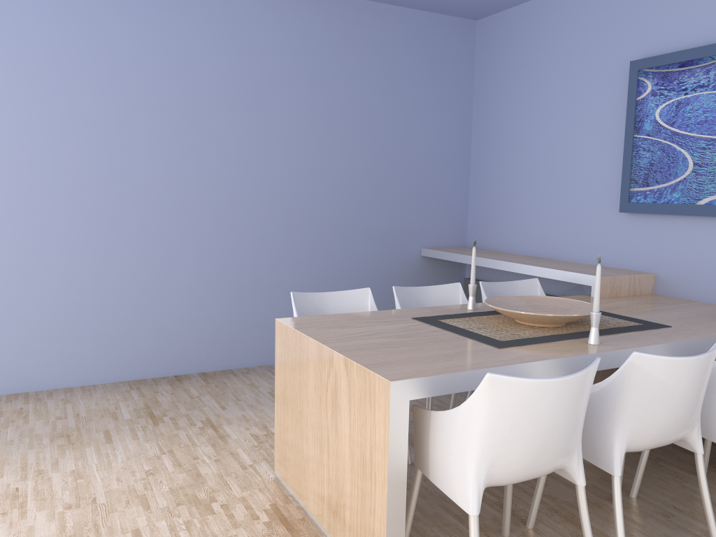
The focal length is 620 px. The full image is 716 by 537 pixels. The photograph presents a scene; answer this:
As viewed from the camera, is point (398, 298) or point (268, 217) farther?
point (268, 217)

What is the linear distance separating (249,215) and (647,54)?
2.73 metres

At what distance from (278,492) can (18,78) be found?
283 cm

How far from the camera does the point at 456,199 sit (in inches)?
204

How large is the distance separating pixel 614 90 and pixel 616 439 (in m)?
2.61

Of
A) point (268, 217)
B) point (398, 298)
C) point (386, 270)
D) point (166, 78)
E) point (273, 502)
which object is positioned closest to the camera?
point (273, 502)

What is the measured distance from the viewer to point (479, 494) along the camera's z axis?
179 cm

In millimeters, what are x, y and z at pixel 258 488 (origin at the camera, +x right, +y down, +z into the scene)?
(-430, 949, 2677)

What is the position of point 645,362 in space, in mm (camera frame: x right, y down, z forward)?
(918, 301, 1984)

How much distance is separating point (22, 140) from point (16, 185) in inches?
10.7

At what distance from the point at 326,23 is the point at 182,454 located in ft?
10.2

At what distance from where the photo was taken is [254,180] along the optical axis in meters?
4.37

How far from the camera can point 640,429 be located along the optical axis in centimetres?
206

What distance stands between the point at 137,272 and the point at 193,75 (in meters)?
1.35

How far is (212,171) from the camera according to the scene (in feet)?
13.9

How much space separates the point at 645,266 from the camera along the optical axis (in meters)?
3.75

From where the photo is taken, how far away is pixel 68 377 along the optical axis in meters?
3.96

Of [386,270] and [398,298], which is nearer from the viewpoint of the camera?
[398,298]

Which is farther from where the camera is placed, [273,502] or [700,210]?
[700,210]

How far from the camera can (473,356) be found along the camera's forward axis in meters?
2.17

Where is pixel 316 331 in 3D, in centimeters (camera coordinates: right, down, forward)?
(-17, 25, 250)

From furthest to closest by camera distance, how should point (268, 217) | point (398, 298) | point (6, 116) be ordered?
point (268, 217), point (6, 116), point (398, 298)

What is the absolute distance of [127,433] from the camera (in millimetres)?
3247
